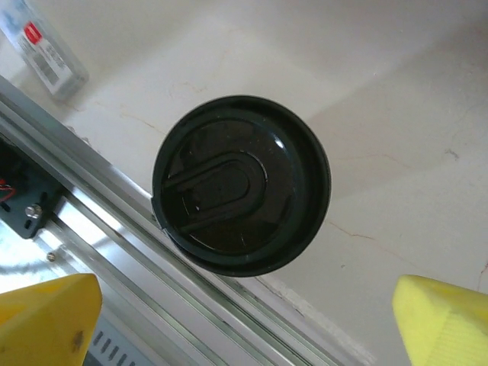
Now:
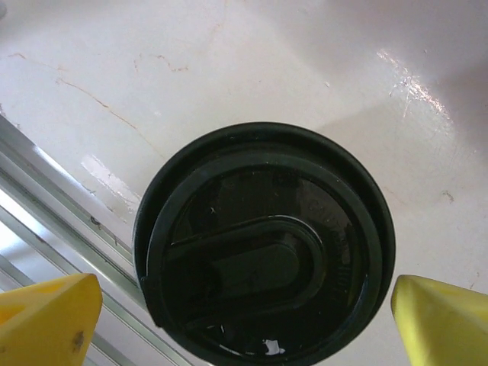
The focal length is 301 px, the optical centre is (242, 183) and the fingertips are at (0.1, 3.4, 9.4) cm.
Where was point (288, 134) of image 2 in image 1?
[245, 100]
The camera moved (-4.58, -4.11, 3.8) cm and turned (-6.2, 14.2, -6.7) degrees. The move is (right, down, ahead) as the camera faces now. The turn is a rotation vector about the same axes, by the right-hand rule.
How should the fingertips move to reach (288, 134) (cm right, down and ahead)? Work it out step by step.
In image 1: (245, 100)
Lens distortion: small
Corrected for the turn = (245, 100) rotated by (6.2, -14.2, 6.7) degrees = (180, 57)
Disparity in x = 180 - 288 = -108 px
Pixels from centre = 180 - 242 = -62 px
Depth = (focal length * move right - pixels from centre * move ahead) / disparity = (301 * (-4.58) - (-62) * 3.8) / (-108) = (-1378.58 - (-235.6)) / (-108) = -1142.98 / (-108) = 10.6 cm
Right of the camera = (x - centre x) * depth / focal length = (288 - 242) * 10.6 / 301 = 1.6 cm
Down from the camera = (y - centre y) * depth / focal length = (134 - 183) * 10.6 / 301 = -1.7 cm
Offset = (right, down, depth) - fingertips = (1.6, -1.7, 10.6) - (0.1, 3.4, 9.4) = (1.5, -5.1, 1.2) cm
Would closing now pinch that exact spot? no
